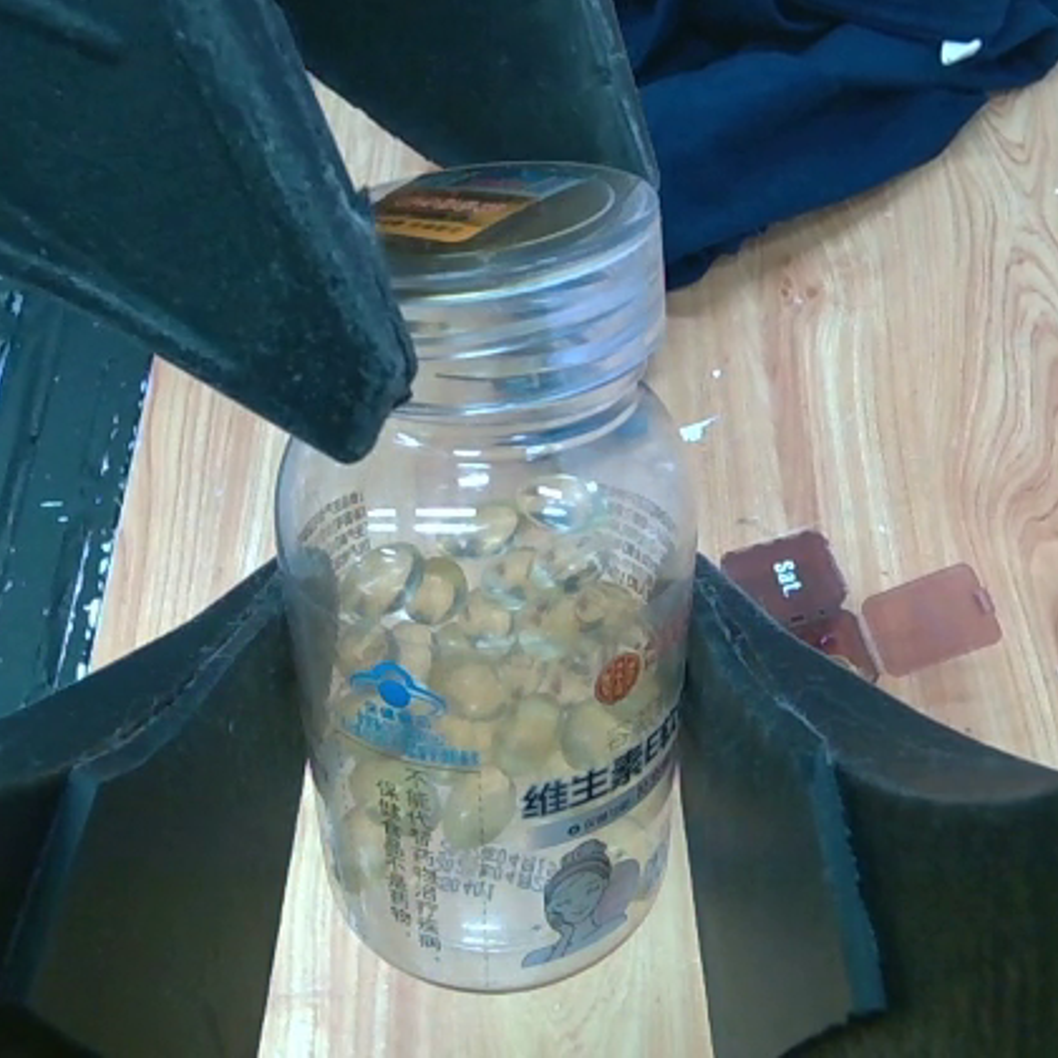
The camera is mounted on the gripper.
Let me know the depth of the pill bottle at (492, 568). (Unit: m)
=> roughly 0.100 m
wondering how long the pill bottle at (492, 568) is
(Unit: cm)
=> roughly 10.0 cm
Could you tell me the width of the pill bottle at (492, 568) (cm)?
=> roughly 4.6 cm
